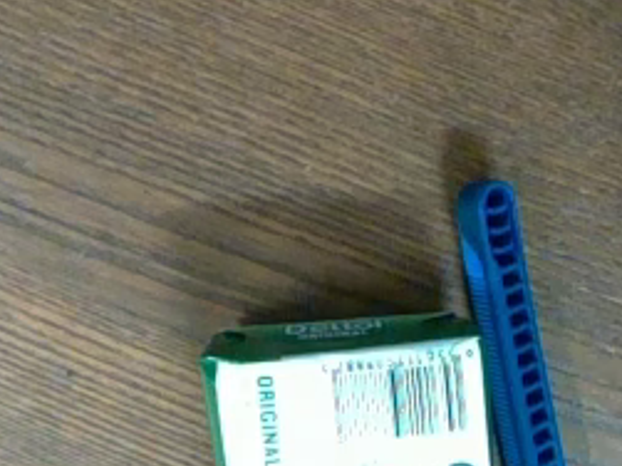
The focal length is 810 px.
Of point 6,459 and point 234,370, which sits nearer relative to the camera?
point 234,370

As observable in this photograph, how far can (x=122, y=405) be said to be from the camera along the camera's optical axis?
187mm

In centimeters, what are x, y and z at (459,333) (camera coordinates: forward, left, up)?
(16.5, -2.9, -2.0)

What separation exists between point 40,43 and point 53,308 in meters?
0.060

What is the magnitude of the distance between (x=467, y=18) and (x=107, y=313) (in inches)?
4.16

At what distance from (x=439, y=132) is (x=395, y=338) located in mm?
49

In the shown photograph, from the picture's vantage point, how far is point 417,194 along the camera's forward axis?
0.605 feet

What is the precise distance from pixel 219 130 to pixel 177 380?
0.058m

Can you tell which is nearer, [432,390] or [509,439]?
[432,390]

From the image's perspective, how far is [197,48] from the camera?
179 mm

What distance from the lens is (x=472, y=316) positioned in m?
0.188

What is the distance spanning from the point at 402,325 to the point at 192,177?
0.057 m

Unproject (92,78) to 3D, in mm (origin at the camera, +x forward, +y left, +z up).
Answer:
(178, 49, 35)

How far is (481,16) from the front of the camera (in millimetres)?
181

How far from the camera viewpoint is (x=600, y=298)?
0.189 metres

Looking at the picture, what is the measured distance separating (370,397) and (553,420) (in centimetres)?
4.9

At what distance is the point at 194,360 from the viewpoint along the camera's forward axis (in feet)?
0.611

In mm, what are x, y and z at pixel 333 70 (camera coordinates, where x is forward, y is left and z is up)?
(180, -5, 37)

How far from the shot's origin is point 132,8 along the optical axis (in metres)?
0.177

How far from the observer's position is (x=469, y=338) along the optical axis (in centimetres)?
16.1

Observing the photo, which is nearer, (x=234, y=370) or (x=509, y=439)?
(x=234, y=370)
